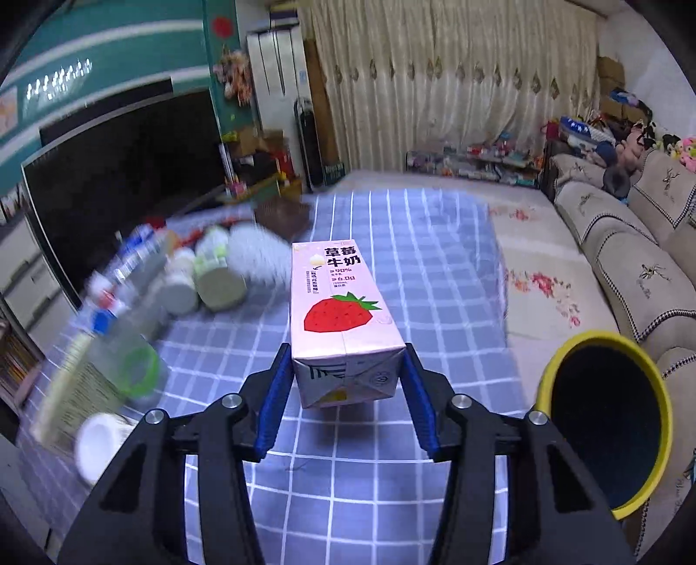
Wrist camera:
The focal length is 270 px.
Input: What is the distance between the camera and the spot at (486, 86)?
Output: 1.71 m.
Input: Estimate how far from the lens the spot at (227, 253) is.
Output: 0.24 m.
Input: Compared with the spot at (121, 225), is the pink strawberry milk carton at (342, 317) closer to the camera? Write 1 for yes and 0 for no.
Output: 1
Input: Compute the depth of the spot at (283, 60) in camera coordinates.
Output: 1.74 m.
